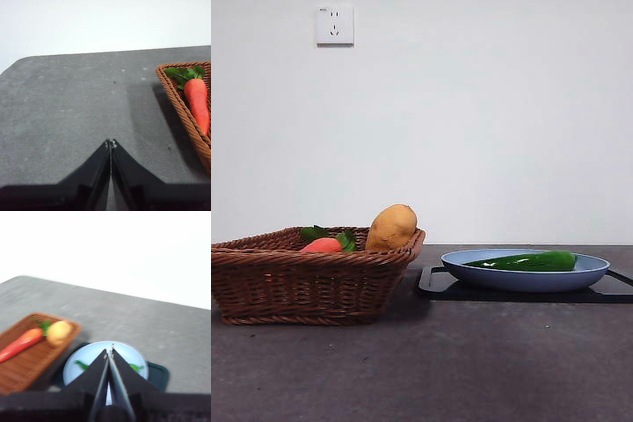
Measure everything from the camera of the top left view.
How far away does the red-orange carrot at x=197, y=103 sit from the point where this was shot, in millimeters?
322 mm.
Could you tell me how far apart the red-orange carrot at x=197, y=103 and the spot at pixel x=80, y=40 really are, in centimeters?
51.5 cm.
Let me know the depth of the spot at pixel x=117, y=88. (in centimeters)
47.2 cm.
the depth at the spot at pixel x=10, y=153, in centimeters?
30.8 cm.
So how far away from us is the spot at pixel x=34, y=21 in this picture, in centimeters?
68.6 cm.
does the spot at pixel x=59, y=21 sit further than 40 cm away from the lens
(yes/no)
Yes.
